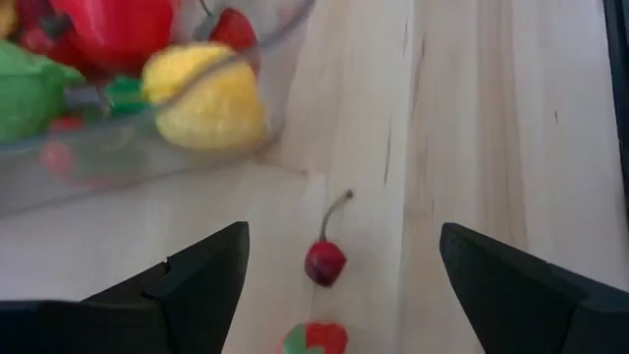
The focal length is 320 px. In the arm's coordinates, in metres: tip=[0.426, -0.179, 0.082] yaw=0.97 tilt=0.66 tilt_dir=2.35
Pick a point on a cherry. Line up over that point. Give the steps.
Cherry: at (326, 261)
Spot straight below the gripper: (324, 248)
Gap right in the image ≈ 0.001 m
Gap up in the image ≈ -0.007 m
Image right, in the arm's axes = (cos(yaw), sin(yaw)) = (cos(0.97), sin(0.97)) = (0.565, 0.825)
Image up, in the arm's axes = (-sin(yaw), cos(yaw)) = (-0.825, 0.565)
Move = gap right * image right + gap up * image up = 0.001 * (0.565, 0.825) + (-0.007) * (-0.825, 0.565) = (0.006, -0.003) m
Goal = tip + move = (0.426, -0.179) + (0.006, -0.003) = (0.432, -0.182) m
Distance to move = sqrt(0.006^2 + (-0.003)^2) = 0.007 m
Already lined up (within 0.02 m)? 0.007 < 0.02, so yes
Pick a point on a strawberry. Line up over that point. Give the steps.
Strawberry: at (316, 338)
Spot straight below the gripper: (324, 248)
Gap right in the image ≈ -0.004 m
Gap up in the image ≈ -0.040 m
Image right, in the arm's axes = (cos(yaw), sin(yaw)) = (cos(0.97), sin(0.97)) = (0.565, 0.825)
Image up, in the arm's axes = (-sin(yaw), cos(yaw)) = (-0.825, 0.565)
Move = gap right * image right + gap up * image up = -0.004 * (0.565, 0.825) + (-0.040) * (-0.825, 0.565) = (0.031, -0.026) m
Goal = tip + move = (0.426, -0.179) + (0.031, -0.026) = (0.457, -0.205) m
Distance to move = sqrt(0.031^2 + (-0.026)^2) = 0.040 m
Already lined up (within 0.02 m)? 0.040 >= 0.02, so no
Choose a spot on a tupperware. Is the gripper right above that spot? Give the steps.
Tupperware: at (147, 172)
Spot straight below the gripper: (324, 248)
Gap right in the image ≈ -0.095 m
Gap up in the image ≈ 0.041 m
Image right, in the arm's axes = (cos(yaw), sin(yaw)) = (cos(0.97), sin(0.97)) = (0.565, 0.825)
Image up, in the arm's axes = (-sin(yaw), cos(yaw)) = (-0.825, 0.565)
Move = gap right * image right + gap up * image up = -0.095 * (0.565, 0.825) + 0.041 * (-0.825, 0.565) = (-0.087, -0.055) m
Goal = tip + move = (0.426, -0.179) + (-0.087, -0.055) = (0.339, -0.234) m
Distance to move = sqrt((-0.087)^2 + (-0.055)^2) = 0.103 m
Lined up (within 0.02 m)? 0.103 >= 0.02, so no
